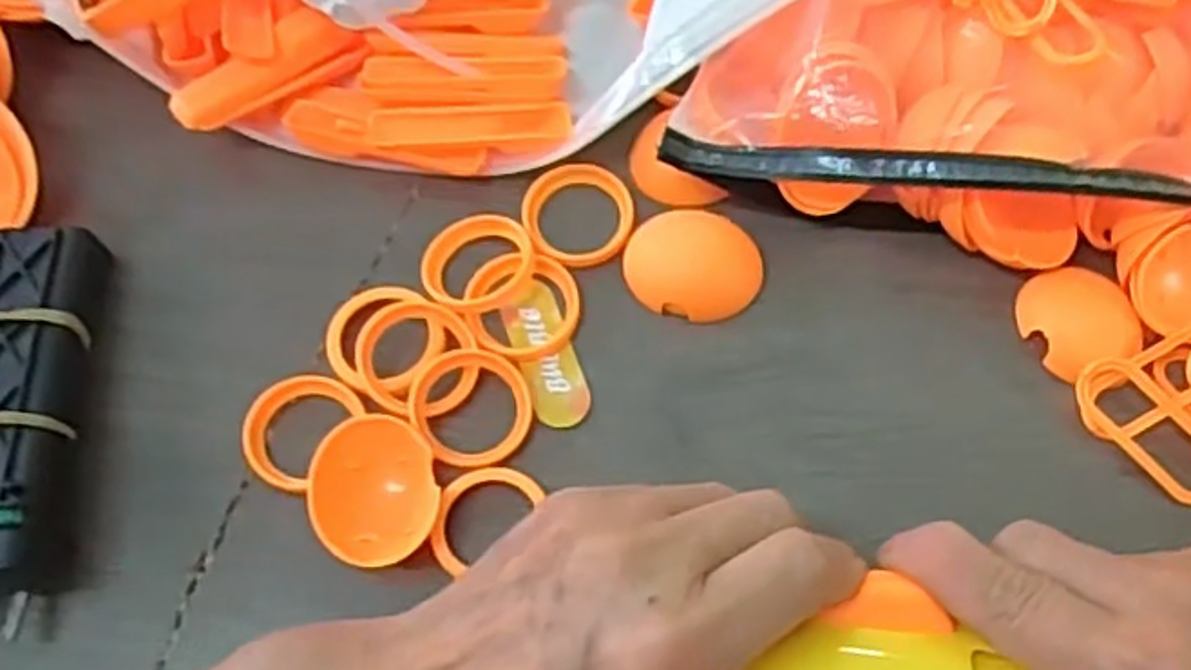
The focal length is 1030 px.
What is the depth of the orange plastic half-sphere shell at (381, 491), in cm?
29.6
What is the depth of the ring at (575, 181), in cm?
33.3
